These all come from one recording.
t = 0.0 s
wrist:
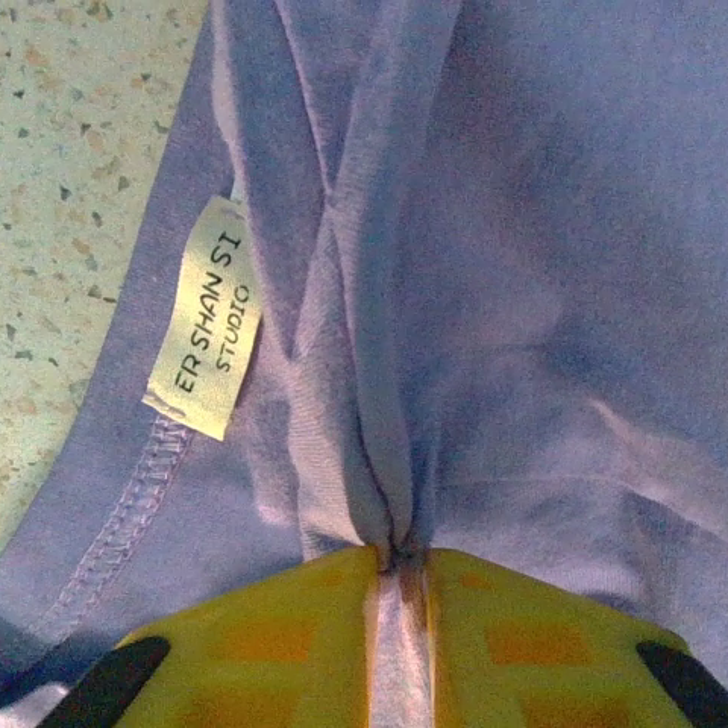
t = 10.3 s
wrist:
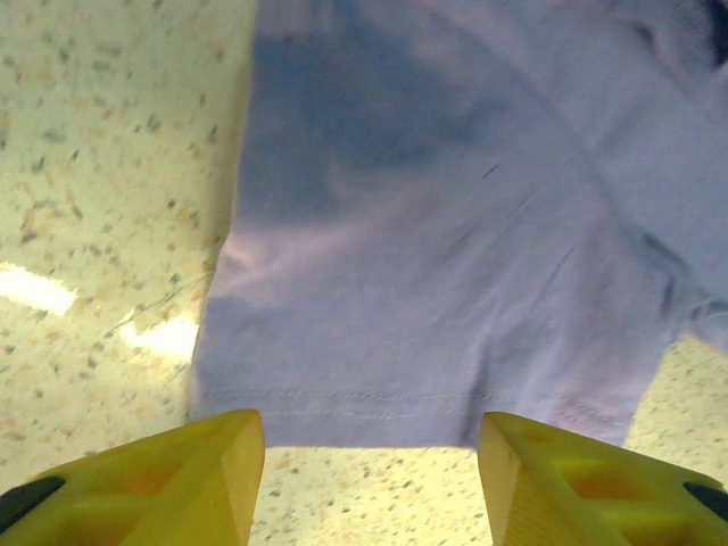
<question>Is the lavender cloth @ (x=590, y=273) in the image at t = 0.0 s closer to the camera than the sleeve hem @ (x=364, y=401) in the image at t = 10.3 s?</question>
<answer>Yep</answer>
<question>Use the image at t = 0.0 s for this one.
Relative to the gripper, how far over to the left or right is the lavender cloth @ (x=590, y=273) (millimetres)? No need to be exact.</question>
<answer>30 right</answer>
